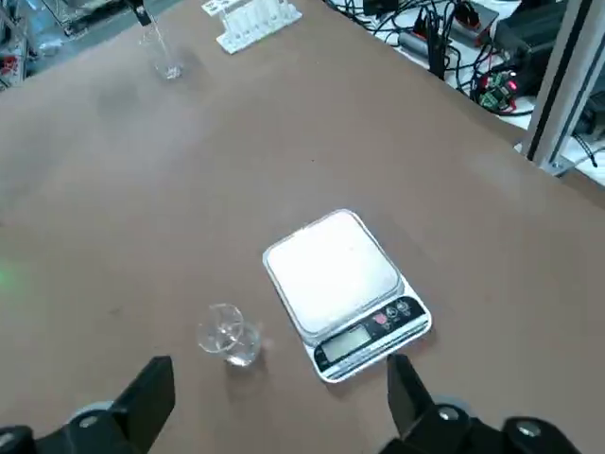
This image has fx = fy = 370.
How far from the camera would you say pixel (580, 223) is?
18.4 inches.
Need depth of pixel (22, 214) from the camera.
29.9 inches.
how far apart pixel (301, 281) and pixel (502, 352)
9.6 inches.
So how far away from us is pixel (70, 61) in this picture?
45.8 inches.
